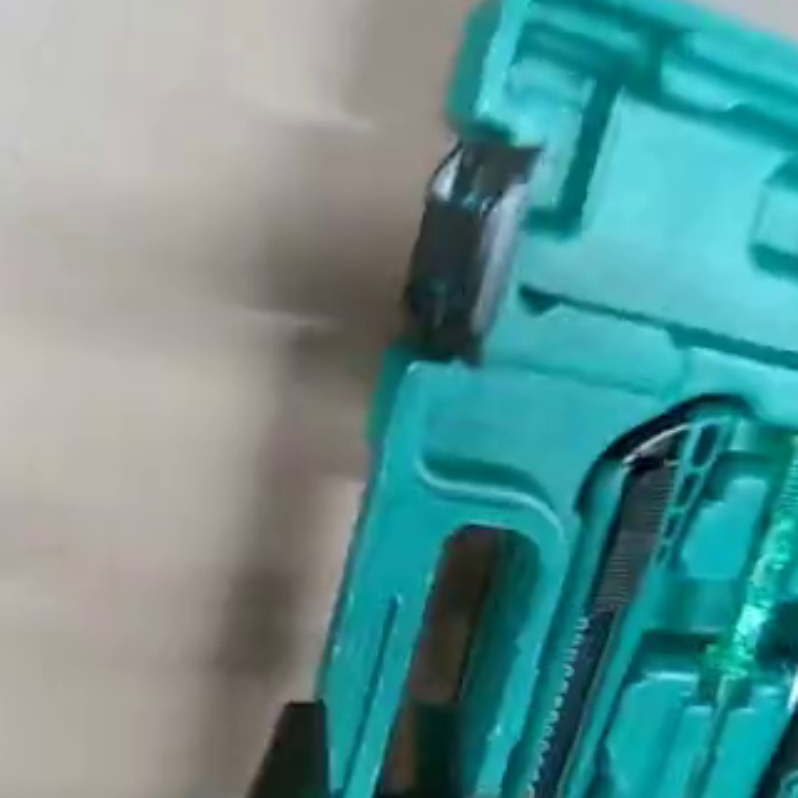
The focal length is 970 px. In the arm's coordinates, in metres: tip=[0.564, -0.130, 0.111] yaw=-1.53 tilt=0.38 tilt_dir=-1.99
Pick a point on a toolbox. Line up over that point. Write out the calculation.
Toolbox: at (789, 518)
Going straight down, the gripper lands at: (265, 529)
Error right in the picture ≈ 0.147 m
Error up in the picture ≈ -0.008 m
Picture right, in the arm's axes = (cos(yaw), sin(yaw)) = (cos(-1.53), sin(-1.53)) = (0.041, -0.999)
Picture up, in the arm's axes = (-sin(yaw), cos(yaw)) = (0.999, 0.041)
Move = error right × picture right + error up × picture up = 0.147 × (0.041, -0.999) + (-0.008) × (0.999, 0.041) = (-0.002, -0.147) m
Target = tip + move = (0.564, -0.130) + (-0.002, -0.147) = (0.562, -0.277) m
Length of the move = √((-0.002)² + (-0.147)²) = 0.147 m
Already lined up (within 0.02 m)? 0.147 ≥ 0.02, so no
